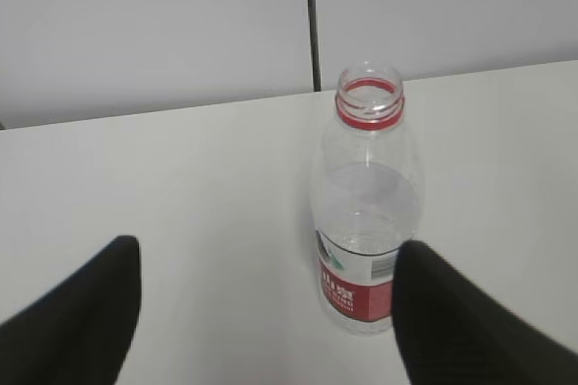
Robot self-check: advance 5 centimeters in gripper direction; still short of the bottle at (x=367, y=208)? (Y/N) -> Y.
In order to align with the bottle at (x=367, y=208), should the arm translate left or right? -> right
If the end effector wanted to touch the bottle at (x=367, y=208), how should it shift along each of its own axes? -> 5.0 centimeters to the right; 4.9 centimeters down; 11.8 centimeters forward.
